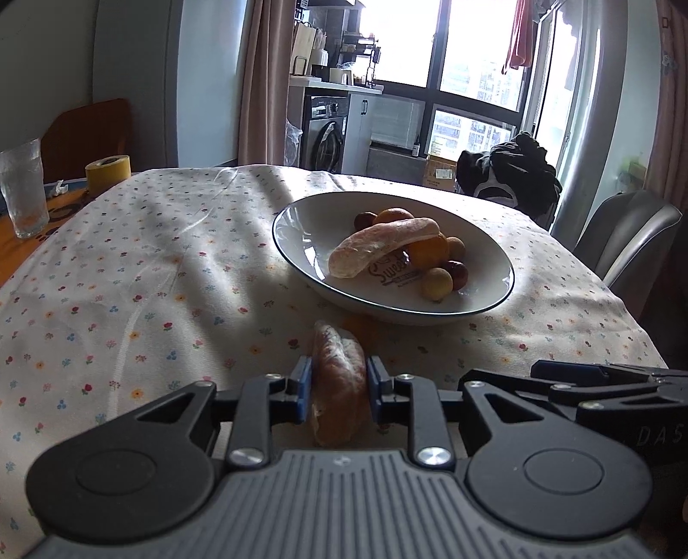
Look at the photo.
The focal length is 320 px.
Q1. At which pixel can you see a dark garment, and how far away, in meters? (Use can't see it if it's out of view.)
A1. x=512, y=172, 1.036 m

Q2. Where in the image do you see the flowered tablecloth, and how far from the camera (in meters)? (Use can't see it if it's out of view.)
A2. x=151, y=301, 0.210 m

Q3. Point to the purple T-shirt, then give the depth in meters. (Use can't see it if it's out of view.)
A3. can't see it

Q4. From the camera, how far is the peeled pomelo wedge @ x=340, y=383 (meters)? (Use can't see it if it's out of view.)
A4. Close to 0.121 m.

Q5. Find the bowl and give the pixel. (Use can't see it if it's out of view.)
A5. x=301, y=224

